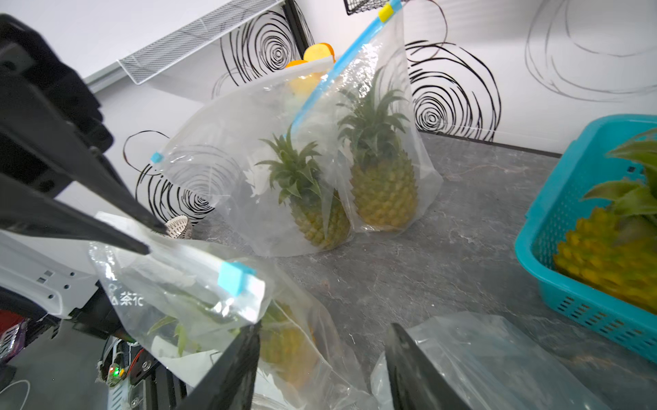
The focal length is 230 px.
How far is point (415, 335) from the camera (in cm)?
30.6
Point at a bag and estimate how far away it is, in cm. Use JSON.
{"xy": [498, 370], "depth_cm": 25.6}
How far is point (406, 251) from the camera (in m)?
0.394
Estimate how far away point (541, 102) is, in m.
0.410
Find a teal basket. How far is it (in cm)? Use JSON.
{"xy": [585, 168], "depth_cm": 28.2}
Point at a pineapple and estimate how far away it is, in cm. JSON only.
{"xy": [384, 190], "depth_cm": 35.5}
